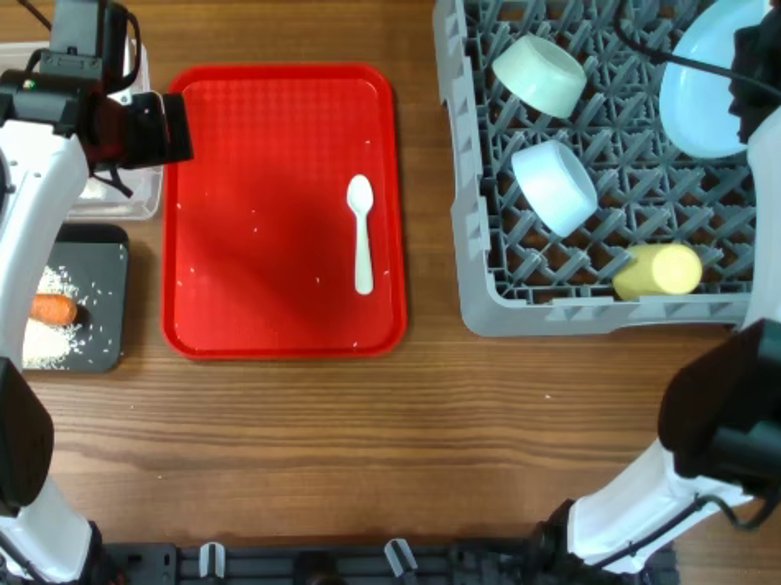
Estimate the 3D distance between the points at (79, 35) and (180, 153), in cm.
17.3
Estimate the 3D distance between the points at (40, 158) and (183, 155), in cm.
24.4
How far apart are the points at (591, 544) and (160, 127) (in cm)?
54.1
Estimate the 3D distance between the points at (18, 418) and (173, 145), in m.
0.365
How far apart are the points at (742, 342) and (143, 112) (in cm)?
52.8
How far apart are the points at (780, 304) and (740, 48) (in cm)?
35.7
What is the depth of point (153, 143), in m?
0.718
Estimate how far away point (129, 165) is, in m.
0.721
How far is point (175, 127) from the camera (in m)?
0.736
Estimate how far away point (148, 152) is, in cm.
71.9
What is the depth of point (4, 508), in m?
0.486
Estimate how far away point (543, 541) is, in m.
0.704
